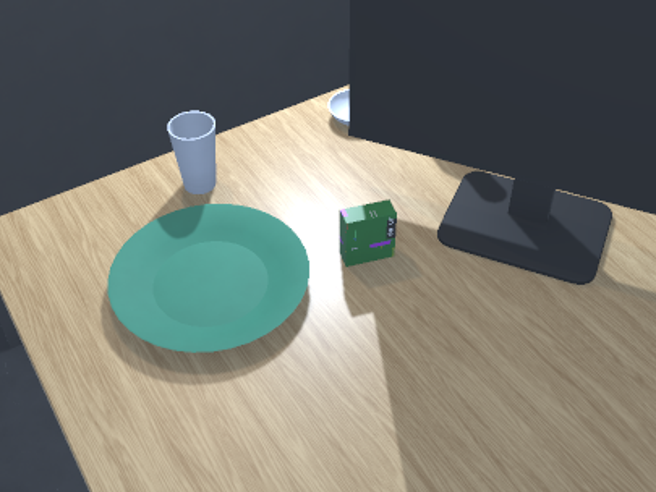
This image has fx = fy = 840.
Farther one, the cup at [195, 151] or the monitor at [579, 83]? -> For the cup at [195, 151] versus the monitor at [579, 83], the deeper object is the cup.
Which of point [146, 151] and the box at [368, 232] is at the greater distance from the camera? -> Seen from the camera, of point [146, 151] and the box at [368, 232] the further one is point [146, 151].
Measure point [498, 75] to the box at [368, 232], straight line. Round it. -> The Euclidean distance from point [498, 75] to the box at [368, 232] measures 26 centimetres.
